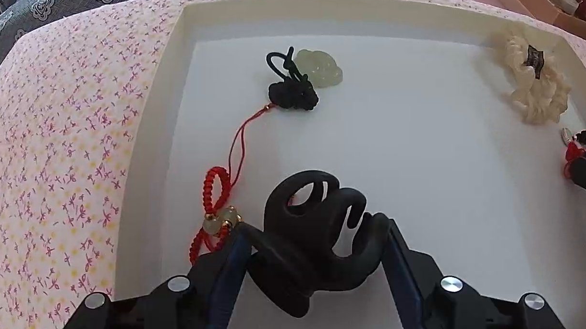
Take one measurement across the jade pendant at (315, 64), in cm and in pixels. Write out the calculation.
Real size: about 3.2 cm
Edge pixels: (300, 48), (336, 85)
Size in pixels = sqrt((336 - 300)^2 + (85 - 48)^2) = 52 px
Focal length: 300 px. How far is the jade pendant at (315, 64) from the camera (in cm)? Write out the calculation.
Depth = focal length * real size / size in pixels = 300 * 3.2 / 52 = 18.5 cm
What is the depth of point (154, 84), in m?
0.132
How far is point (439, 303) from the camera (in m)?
0.068
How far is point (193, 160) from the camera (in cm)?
14.7
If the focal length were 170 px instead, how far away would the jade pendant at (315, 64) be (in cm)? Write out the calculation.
Depth = focal length * real size / size in pixels = 170 * 3.2 / 52 = 10.5 cm
